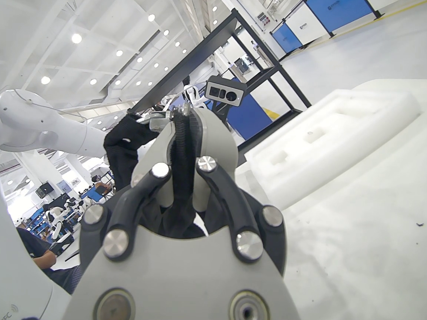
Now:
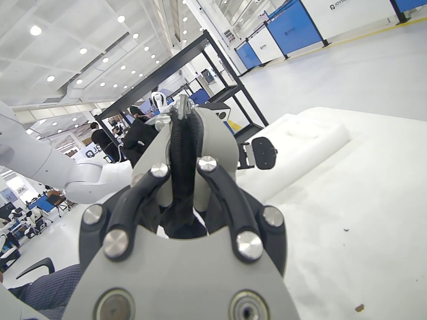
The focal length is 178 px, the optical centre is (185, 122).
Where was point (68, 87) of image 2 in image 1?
[108, 88]
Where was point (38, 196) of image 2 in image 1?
[89, 187]
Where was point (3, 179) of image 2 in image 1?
[59, 173]
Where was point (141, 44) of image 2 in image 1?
[172, 40]
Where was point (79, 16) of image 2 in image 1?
[114, 20]
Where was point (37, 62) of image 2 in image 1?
[81, 67]
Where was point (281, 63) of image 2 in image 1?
[326, 42]
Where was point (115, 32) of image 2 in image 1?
[147, 31]
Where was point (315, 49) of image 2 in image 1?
[365, 22]
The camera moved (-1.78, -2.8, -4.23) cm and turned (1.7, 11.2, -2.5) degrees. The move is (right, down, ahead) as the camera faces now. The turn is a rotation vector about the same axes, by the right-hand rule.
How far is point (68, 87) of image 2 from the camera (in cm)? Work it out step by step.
In image 1: (108, 88)
Lens distortion: small
Corrected for the turn = (108, 88) rotated by (-1.7, -11.2, 2.5) degrees = (65, 85)
Parallax in x = 65 − 68 = -3 px, too small to triangulate
Depth ≈ 595.6 cm
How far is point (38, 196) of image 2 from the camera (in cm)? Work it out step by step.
In image 1: (89, 187)
Lens distortion: small
Corrected for the turn = (89, 187) rotated by (-1.7, -11.2, 2.5) degrees = (33, 197)
Parallax in x = 33 − 38 = -5 px, too small to triangulate
Depth ≈ 482.7 cm
